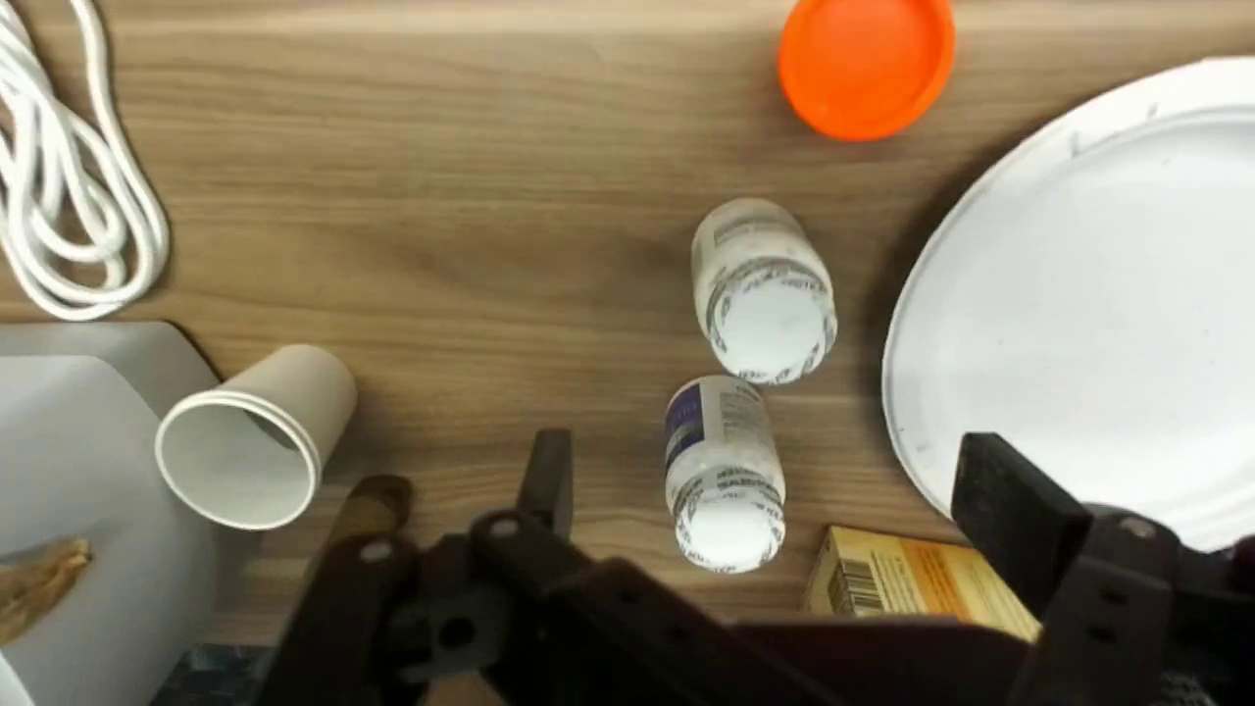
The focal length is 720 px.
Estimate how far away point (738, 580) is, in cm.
37.3
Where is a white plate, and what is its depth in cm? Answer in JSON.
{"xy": [1070, 346], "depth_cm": 30.7}
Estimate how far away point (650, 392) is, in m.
0.328
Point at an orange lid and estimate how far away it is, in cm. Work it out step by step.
Pixel: (865, 47)
Edge pixels: (779, 70), (949, 70)
Size in pixels = 949 - 779 = 170 px
Real size: about 5.0 cm
Depth = focal length * real size / size in pixels = 720 * 5.0 / 170 = 21.2 cm
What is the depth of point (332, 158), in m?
0.291
